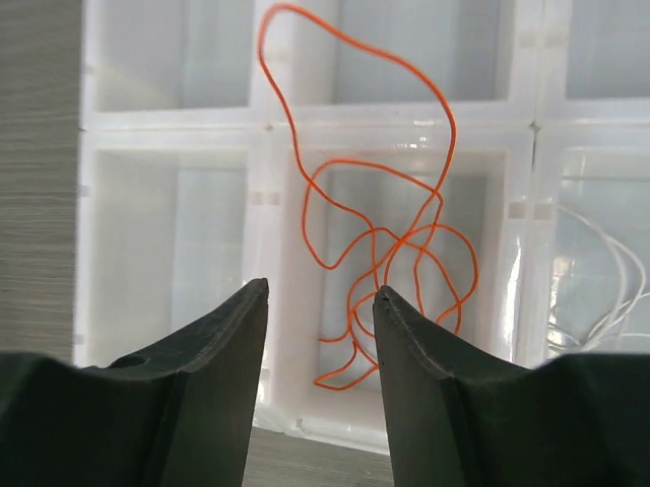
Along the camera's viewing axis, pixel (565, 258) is 9 inches out.
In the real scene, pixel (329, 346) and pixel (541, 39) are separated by 8 inches, point to point.
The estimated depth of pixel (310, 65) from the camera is 9 inches.
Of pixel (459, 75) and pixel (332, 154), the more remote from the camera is pixel (459, 75).
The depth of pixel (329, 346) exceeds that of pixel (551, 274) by 4 inches.
